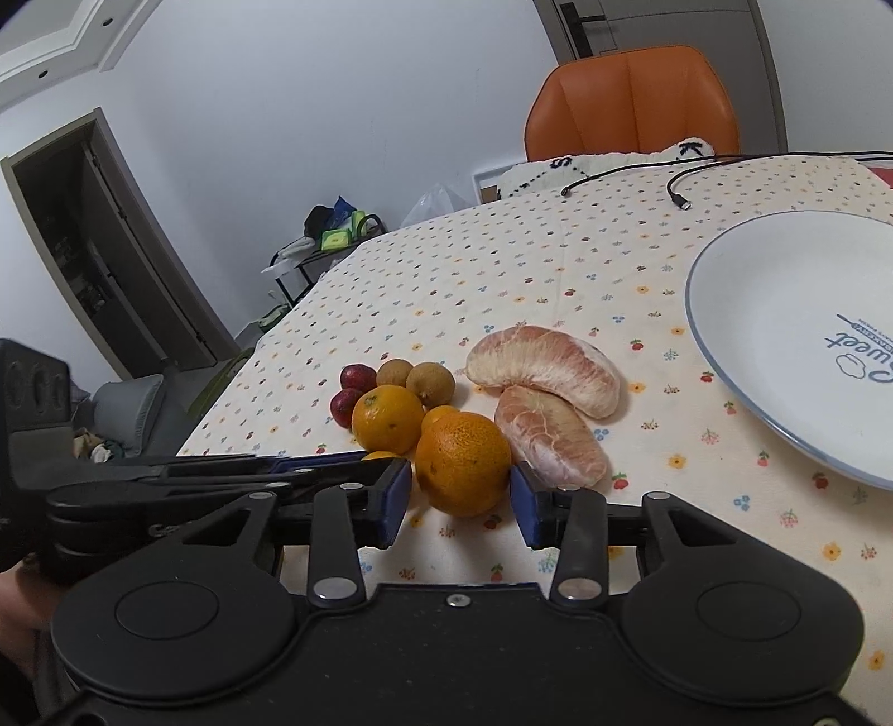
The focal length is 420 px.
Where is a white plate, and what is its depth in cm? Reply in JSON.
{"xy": [788, 298], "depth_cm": 17.7}
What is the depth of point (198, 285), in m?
2.301
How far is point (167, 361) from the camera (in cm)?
288.1
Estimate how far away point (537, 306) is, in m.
0.277
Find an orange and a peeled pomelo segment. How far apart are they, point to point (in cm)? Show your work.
Orange: at (463, 457), depth ≈ 13.5 cm
Peeled pomelo segment: at (547, 434), depth ≈ 16.8 cm
Offset across the image ≈ 3.5 cm
Depth offset = 16.8 - 13.5 = 3.3 cm
Total distance = √(offset across the image² + depth offset²) = √(3.5² + 3.3²) = 4.8 cm
